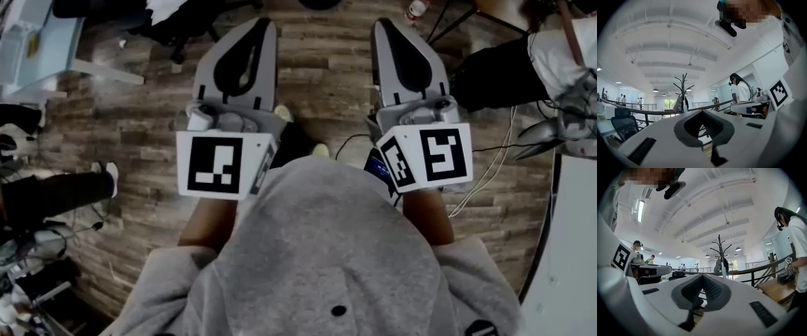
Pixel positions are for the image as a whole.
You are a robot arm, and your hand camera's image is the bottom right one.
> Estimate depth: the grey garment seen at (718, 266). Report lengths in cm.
The depth of the grey garment seen at (718, 266) is 81.1 centimeters.
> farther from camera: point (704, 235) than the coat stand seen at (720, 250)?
yes
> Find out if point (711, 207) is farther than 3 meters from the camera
no
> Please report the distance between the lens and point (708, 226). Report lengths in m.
The z-distance from the camera to point (708, 226) is 3.253 meters.
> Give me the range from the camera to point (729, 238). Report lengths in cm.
Looking through the camera, point (729, 238) is about 431.5 centimeters away.
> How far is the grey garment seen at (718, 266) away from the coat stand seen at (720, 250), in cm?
The estimated distance from the coat stand seen at (720, 250) to the grey garment seen at (718, 266) is 28.9 centimeters.
